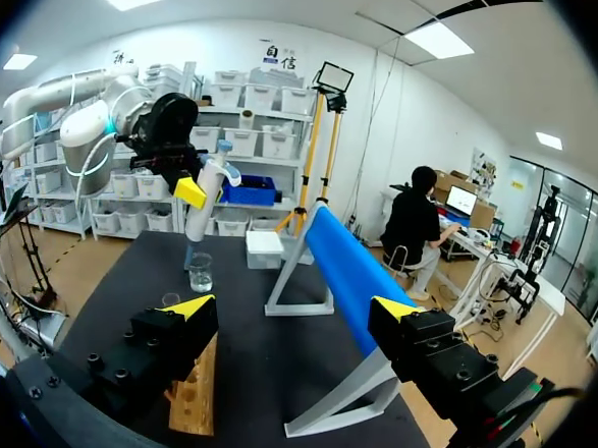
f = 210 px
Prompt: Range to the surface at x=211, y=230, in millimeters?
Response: Approximately 1939 millimeters.

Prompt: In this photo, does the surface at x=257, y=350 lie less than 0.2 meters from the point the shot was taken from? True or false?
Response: false

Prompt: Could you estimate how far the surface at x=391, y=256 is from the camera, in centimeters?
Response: I'd estimate 158.5 centimeters.

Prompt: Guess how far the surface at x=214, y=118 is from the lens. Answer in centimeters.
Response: The surface at x=214, y=118 sits about 193.0 centimeters away.

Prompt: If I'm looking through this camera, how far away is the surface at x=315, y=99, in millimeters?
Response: 1692 millimeters or so.

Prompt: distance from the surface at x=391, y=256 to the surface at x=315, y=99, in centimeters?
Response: 149.3 centimeters or so.

